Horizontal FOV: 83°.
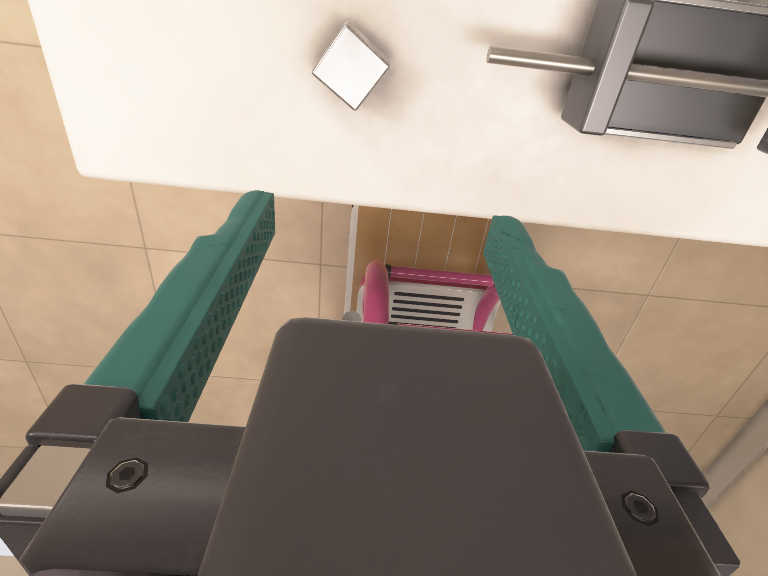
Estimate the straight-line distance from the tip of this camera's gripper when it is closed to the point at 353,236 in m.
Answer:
1.110

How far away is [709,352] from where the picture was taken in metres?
1.762

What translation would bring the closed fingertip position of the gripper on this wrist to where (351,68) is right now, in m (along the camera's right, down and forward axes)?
(-0.030, -0.183, 0.246)

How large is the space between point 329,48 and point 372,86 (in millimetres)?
51

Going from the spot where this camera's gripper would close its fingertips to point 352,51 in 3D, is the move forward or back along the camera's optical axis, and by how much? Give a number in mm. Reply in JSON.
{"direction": "forward", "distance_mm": 238}

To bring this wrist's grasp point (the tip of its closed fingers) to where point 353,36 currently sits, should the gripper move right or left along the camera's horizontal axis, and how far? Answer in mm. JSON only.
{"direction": "left", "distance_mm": 27}

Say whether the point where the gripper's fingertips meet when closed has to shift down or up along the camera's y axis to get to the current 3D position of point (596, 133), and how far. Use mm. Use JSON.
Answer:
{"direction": "up", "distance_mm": 120}

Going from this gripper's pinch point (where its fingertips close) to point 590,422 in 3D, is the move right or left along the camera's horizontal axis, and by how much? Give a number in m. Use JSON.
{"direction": "right", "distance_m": 0.041}

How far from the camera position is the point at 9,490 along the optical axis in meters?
0.060

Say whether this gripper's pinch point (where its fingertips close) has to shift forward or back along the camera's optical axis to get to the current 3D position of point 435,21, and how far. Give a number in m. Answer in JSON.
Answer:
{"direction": "forward", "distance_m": 0.257}

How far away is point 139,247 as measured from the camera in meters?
1.506

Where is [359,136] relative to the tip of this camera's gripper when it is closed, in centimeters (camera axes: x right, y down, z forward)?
(-2.7, -14.4, 31.9)

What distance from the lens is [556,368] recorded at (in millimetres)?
102

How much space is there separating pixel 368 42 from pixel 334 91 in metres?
0.054

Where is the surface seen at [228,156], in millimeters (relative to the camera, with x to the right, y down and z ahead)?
(-177, -150, 499)

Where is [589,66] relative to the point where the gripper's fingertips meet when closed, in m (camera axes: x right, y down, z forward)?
(0.184, -0.173, 0.223)

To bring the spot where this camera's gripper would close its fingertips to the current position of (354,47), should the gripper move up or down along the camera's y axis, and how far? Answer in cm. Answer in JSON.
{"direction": "up", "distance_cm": 19.7}

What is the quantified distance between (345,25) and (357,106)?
2.73 inches

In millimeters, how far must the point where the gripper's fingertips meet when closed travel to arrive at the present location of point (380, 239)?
1109

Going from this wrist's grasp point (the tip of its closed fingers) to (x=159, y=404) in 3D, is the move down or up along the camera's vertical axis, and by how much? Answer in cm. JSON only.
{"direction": "down", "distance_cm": 4.6}
